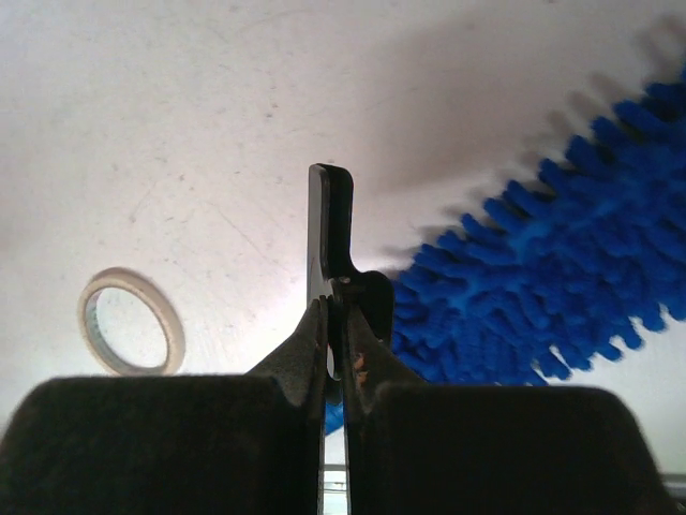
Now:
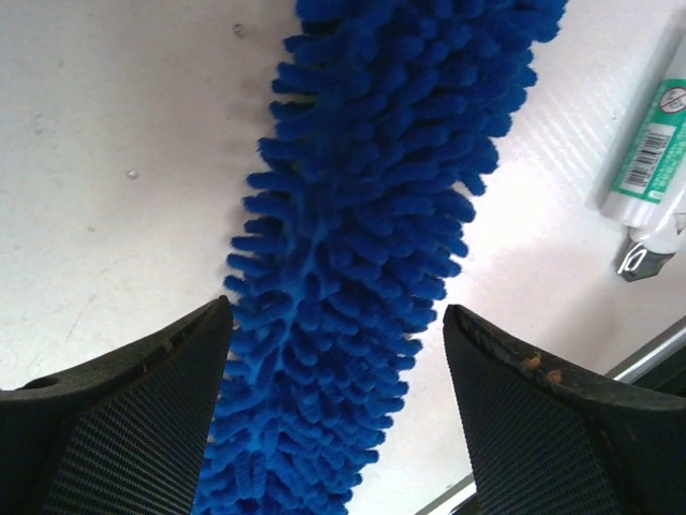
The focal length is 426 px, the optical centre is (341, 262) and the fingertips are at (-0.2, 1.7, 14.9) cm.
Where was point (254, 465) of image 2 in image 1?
[448, 318]
